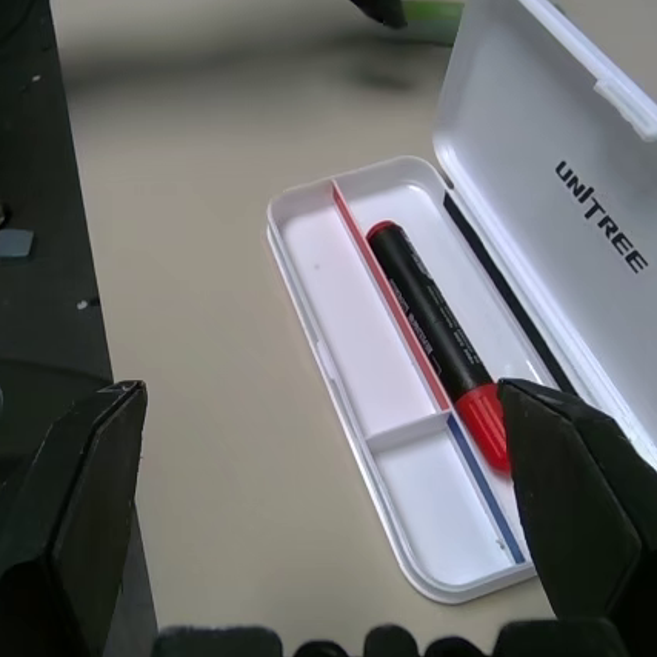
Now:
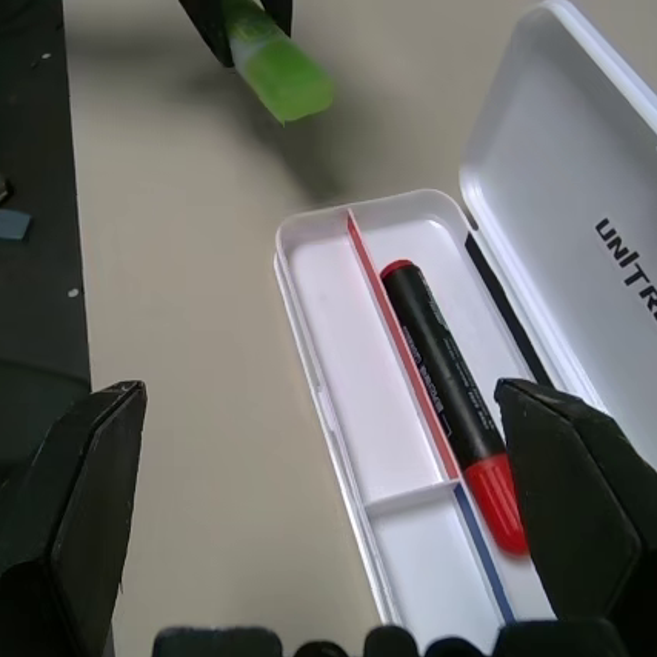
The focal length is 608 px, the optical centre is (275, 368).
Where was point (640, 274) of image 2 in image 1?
[597, 207]
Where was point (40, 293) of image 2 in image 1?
[49, 307]
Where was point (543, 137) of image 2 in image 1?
[503, 95]
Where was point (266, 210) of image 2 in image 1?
[258, 190]
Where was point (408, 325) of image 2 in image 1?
[394, 278]
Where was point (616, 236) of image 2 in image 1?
[573, 175]
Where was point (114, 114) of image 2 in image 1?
[110, 117]
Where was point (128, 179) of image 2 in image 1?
[128, 174]
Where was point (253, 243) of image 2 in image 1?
[248, 222]
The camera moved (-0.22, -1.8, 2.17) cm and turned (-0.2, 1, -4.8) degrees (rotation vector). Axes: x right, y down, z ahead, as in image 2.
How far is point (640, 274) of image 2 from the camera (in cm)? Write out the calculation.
Match in image 1: (597, 207)
Lens distortion: small
Corrected for the turn = (597, 207) rotated by (0.2, -1, 4.8) degrees = (596, 233)
Shift in x = 596 − 640 = -44 px
Pixels from centre = 596 − 275 = 321 px
Depth = (focal length × move right − pixels from centre × move ahead) ÷ shift = (608 × (-0.22) − 321 × 2.17) ÷ (-44) = (-133.76 − 696.57) ÷ (-44) = -830.33 ÷ (-44) = 18.9 cm
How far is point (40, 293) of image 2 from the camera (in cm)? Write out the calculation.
Match in image 1: (49, 307)
Lens distortion: small
Corrected for the turn = (49, 307) rotated by (0.2, -1, 4.8) degrees = (43, 285)
Shift in y = 285 − 293 = -8 px, too small to triangulate
Depth ≈ 116.0 cm
